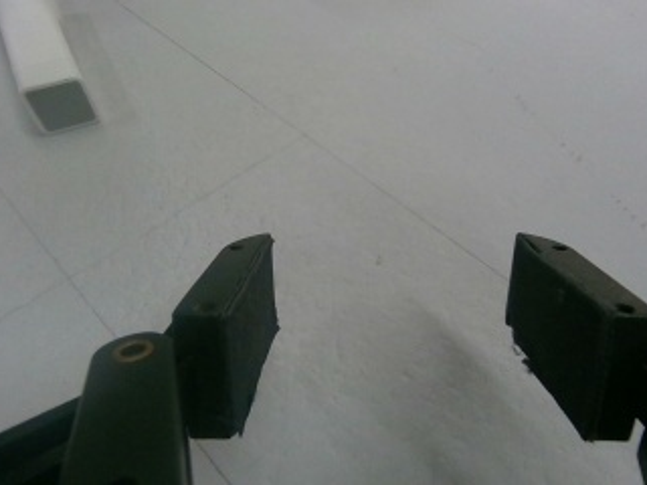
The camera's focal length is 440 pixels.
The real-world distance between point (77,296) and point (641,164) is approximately 0.205 m.
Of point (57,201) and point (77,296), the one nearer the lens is point (77,296).
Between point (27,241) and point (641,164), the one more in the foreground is point (27,241).
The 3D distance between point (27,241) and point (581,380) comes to 0.150 m.
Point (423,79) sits 0.194 m from the camera.
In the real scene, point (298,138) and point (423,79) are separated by 0.069 m, point to point.
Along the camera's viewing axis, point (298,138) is 0.169 m out.
